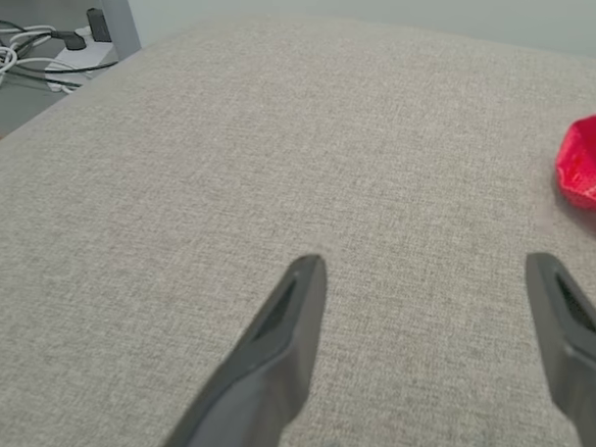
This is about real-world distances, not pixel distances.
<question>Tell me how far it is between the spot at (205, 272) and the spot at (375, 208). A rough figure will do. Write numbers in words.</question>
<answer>Seven centimetres.</answer>
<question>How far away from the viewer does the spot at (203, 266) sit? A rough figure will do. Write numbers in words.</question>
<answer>Twenty-one centimetres.</answer>
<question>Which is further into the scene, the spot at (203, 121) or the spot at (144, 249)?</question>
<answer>The spot at (203, 121).</answer>
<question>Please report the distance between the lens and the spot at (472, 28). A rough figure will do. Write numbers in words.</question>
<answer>Sixty-two centimetres.</answer>
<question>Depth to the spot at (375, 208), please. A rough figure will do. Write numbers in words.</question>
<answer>Twenty-two centimetres.</answer>
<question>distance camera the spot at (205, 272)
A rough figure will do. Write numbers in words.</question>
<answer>Twenty-one centimetres.</answer>
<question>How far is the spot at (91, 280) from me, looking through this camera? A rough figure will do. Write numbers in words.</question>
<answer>Twenty-two centimetres.</answer>
